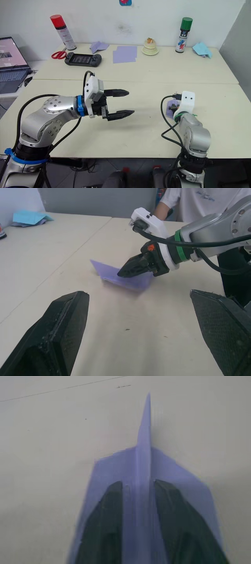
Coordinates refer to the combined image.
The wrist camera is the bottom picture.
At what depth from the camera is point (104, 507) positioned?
2.73 inches

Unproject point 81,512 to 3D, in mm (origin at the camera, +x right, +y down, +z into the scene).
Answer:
(-31, 31, 107)

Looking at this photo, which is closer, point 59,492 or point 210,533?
point 210,533

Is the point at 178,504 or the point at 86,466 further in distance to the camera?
the point at 86,466

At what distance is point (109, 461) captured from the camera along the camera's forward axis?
0.126 metres

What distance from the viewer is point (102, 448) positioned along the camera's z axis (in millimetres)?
138

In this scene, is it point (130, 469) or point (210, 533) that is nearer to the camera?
point (210, 533)

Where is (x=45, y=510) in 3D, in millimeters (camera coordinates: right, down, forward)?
(-59, 30, 113)

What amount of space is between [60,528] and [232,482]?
0.122 metres

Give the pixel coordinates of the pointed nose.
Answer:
[147, 411]

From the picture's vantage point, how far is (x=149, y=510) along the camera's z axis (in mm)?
93

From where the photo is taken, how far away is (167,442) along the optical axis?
0.416 feet

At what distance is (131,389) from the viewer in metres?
0.184

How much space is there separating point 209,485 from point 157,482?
1.71 inches

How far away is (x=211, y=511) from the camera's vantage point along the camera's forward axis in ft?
0.311

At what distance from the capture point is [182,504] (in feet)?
0.228

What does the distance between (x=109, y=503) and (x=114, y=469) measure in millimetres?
51

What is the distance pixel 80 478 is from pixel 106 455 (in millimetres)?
29
